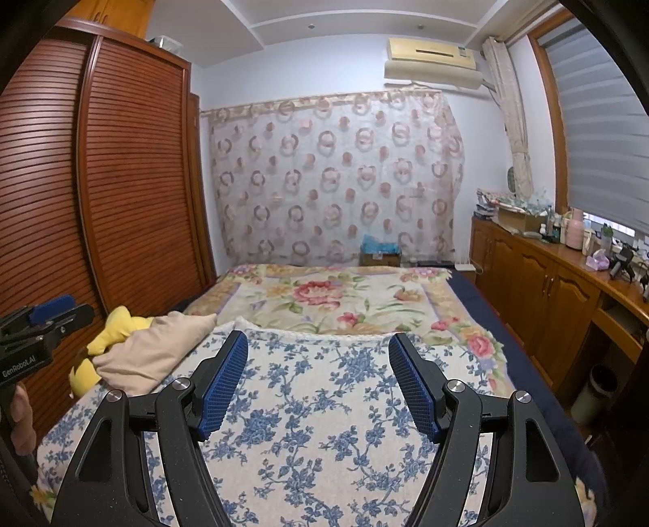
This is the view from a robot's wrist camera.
### Tell me: the spot at pixel [228, 225] or the spot at pixel [321, 394], which is nearer the camera? Answer in a sentence.
Of the spot at pixel [228, 225] and the spot at pixel [321, 394], the lower depth value goes to the spot at pixel [321, 394].

### What is the depth value of the spot at pixel [255, 94]? Answer in a sentence.
The spot at pixel [255, 94] lies at roughly 1.81 metres from the camera.

### If you stretched a string from the spot at pixel [148, 379] straight to the spot at pixel [375, 237], how long would it be? Answer in a sentence.
In the real scene, the spot at pixel [148, 379] and the spot at pixel [375, 237] are separated by 2.00 metres, point to point.

### Determine whether the spot at pixel [148, 379] is positioned farther from the camera than the spot at pixel [375, 237].
No

### How far from the camera would you say the spot at pixel [288, 322] is? Answer in a sentence.
Looking through the camera, the spot at pixel [288, 322] is about 1.01 metres away.

### What is the true 3D distance from the spot at pixel [228, 225] to the spot at pixel [288, 322]? Answer in a sentence.
Measured in 3D, the distance from the spot at pixel [228, 225] to the spot at pixel [288, 322] is 1.56 metres.

### Measure the spot at pixel [420, 66] to the spot at pixel [321, 394], straight line. Answer in a sentence.
The segment joining the spot at pixel [420, 66] and the spot at pixel [321, 394] has a length of 2.23 metres.

### Estimate the distance between the camera and the spot at pixel [420, 66]. Answer in a sentence.
The spot at pixel [420, 66] lies at roughly 1.37 metres from the camera.

